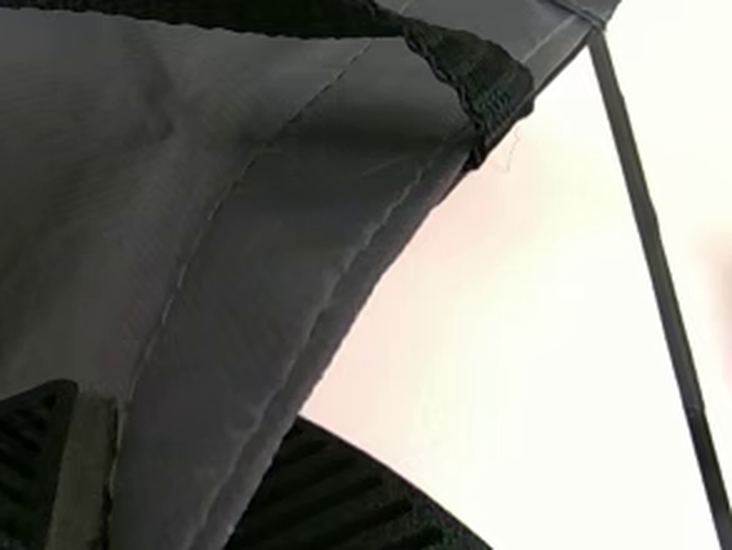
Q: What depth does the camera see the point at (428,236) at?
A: 458 millimeters.
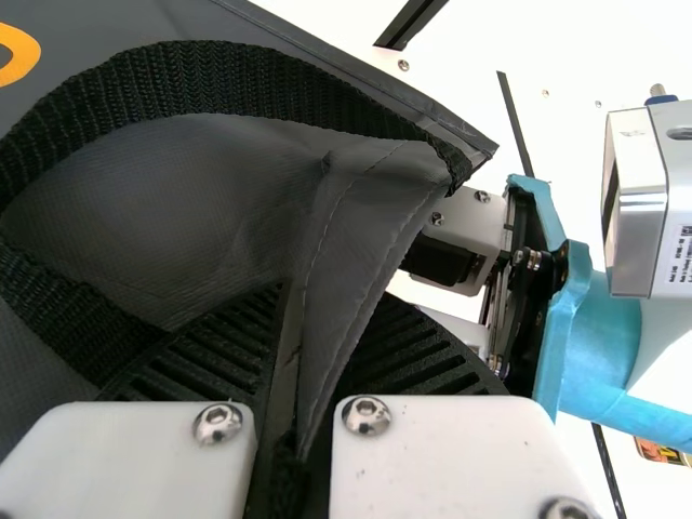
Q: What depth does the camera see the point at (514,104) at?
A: 552 millimeters.
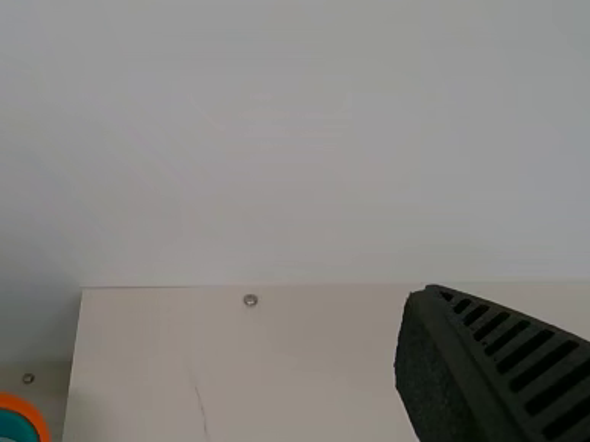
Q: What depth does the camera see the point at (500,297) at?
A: 641 millimeters.
